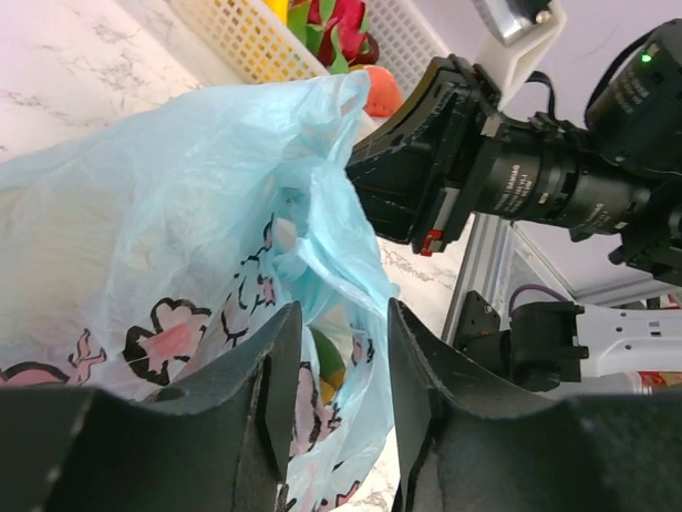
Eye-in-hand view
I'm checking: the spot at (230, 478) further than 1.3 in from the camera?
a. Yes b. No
a. Yes
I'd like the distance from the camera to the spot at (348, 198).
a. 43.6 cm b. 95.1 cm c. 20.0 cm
c. 20.0 cm
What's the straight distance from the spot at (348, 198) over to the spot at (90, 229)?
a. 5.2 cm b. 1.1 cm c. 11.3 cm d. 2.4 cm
c. 11.3 cm
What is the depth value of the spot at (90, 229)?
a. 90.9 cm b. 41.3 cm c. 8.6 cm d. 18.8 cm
d. 18.8 cm
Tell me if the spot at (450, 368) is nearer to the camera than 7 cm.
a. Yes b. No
b. No
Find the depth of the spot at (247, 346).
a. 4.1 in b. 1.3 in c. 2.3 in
a. 4.1 in
